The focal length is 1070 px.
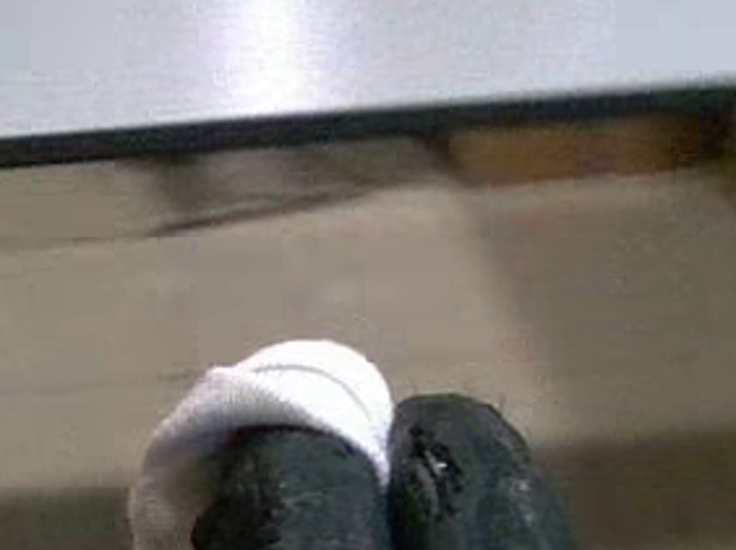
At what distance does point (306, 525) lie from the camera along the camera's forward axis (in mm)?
69

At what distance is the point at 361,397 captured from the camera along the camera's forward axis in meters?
0.090

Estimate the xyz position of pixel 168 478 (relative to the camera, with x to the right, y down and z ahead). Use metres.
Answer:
(-0.017, 0.017, 0.087)

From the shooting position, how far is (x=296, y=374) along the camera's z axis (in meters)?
0.089

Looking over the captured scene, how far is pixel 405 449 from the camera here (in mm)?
85

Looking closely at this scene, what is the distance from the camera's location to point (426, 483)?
0.079 m

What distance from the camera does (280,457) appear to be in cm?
7.7

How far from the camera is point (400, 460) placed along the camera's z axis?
0.084 meters

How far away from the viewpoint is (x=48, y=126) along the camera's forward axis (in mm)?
574

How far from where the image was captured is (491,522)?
0.073 meters
